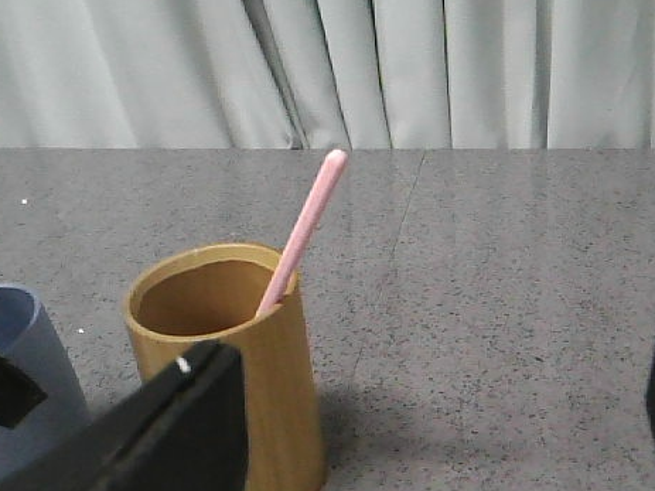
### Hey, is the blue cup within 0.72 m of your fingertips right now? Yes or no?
Yes

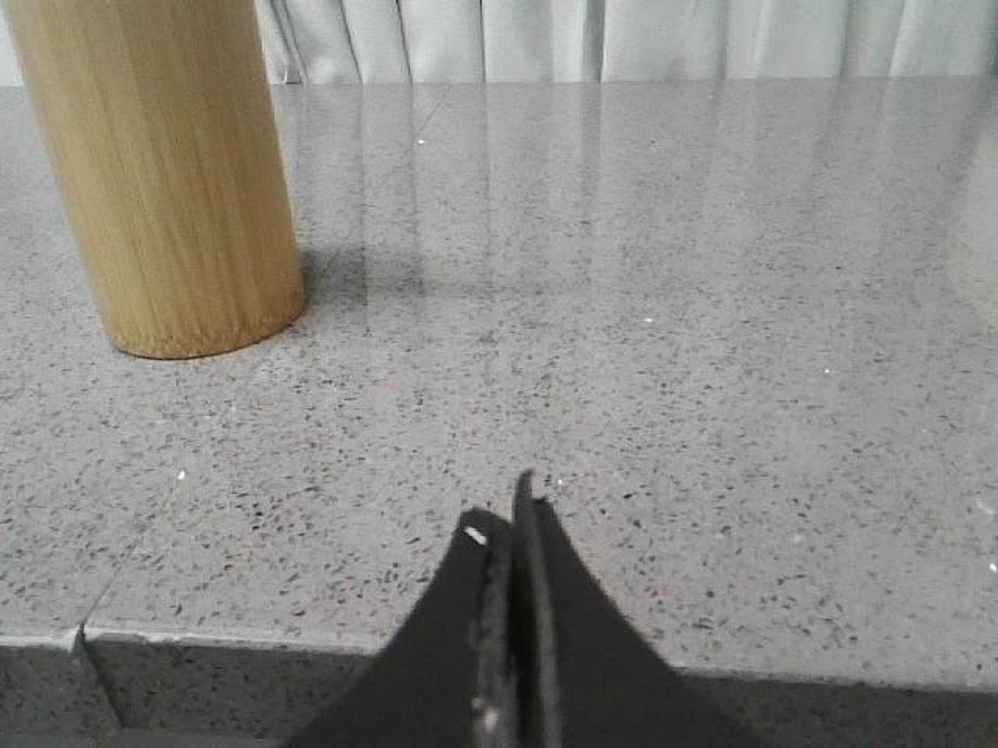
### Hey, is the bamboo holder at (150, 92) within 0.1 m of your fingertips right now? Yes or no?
No

